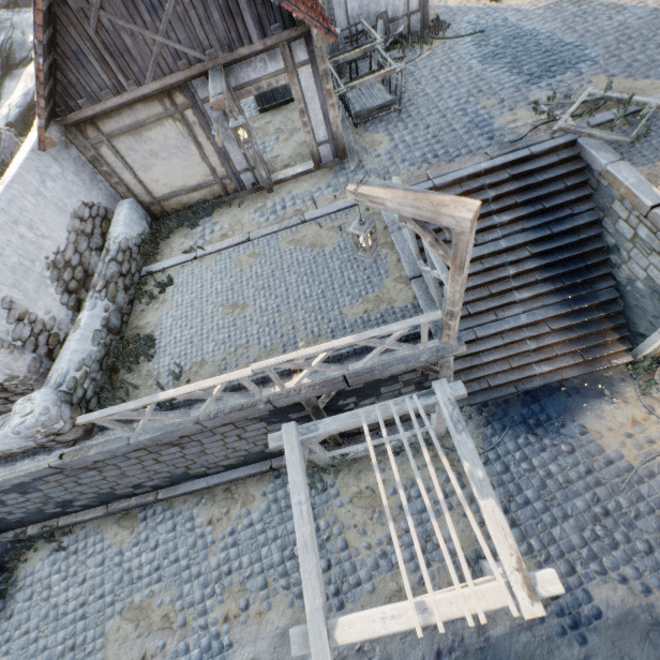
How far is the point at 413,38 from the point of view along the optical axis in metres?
11.3

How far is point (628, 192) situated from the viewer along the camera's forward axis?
685 centimetres

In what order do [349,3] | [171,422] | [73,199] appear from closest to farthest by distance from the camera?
[171,422]
[73,199]
[349,3]

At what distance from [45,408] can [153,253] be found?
181 inches

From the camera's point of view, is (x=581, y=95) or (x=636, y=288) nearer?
(x=636, y=288)

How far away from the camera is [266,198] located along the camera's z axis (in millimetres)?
9197

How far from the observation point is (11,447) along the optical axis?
21.1 ft

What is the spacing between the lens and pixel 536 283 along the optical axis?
8192 mm

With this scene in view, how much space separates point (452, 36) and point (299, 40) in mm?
7136

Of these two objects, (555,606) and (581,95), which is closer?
(555,606)

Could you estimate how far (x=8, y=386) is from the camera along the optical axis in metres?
6.41

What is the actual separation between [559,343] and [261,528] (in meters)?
8.48

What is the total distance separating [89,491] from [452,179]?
449 inches

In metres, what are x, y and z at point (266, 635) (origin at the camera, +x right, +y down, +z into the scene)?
(-1.34, 6.45, 7.26)

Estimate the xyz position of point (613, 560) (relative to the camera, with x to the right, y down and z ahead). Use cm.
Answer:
(545, 444, 660)

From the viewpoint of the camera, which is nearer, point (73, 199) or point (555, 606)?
point (555, 606)

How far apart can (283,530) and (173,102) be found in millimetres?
9922

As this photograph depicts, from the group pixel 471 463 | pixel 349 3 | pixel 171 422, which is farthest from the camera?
pixel 349 3

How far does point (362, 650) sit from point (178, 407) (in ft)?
19.7

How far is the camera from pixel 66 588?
8.64 m

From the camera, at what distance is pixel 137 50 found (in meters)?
6.33

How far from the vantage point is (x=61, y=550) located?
9151 millimetres

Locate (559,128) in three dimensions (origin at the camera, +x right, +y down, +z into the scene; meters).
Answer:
(5.25, -4.61, 7.80)
